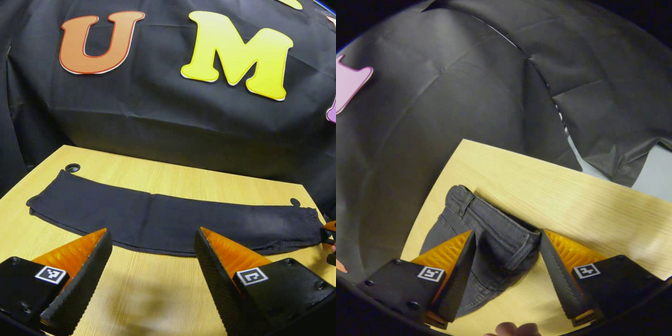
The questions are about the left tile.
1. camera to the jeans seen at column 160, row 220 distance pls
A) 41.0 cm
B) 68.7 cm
A
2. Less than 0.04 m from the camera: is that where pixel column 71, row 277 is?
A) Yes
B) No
B
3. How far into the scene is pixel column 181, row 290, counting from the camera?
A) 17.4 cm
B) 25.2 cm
B
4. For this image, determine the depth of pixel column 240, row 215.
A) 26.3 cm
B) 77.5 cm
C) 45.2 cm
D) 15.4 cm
C
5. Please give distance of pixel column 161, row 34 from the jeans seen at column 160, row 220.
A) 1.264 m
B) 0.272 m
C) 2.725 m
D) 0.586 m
D
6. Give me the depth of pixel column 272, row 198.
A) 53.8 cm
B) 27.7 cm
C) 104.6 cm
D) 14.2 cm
A
